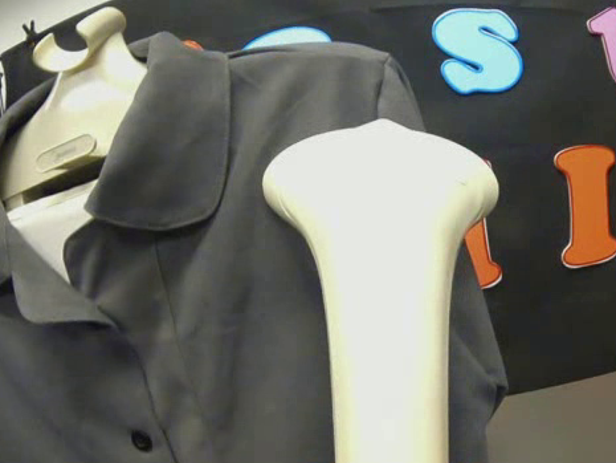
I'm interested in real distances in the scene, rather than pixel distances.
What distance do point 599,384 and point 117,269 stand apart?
0.462 m

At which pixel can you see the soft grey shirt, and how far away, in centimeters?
[131,334], 23.5 centimeters

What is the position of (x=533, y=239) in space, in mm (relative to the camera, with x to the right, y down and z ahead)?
(501, 7, 884)

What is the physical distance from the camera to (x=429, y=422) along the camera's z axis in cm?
10.2

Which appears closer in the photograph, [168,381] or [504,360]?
[168,381]

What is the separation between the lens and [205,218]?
0.236 meters

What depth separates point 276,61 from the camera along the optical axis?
23.6 centimetres

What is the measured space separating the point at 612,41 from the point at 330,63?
1.069 meters

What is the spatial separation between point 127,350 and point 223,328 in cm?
6.4

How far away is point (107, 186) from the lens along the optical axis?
0.204 metres

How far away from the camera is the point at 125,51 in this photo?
0.815 feet

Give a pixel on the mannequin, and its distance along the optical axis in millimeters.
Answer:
(77, 116), 238 millimeters

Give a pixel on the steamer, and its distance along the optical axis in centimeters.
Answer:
[388, 334], 11.1 centimeters

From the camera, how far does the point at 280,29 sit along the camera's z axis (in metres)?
0.877

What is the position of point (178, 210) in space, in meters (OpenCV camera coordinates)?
(-0.071, -0.015, 0.229)

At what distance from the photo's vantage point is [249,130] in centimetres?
23.9

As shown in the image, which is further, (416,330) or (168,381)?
(168,381)

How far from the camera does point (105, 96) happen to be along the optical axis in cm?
23.9

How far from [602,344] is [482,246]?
0.467 m

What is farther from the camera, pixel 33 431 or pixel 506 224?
pixel 506 224
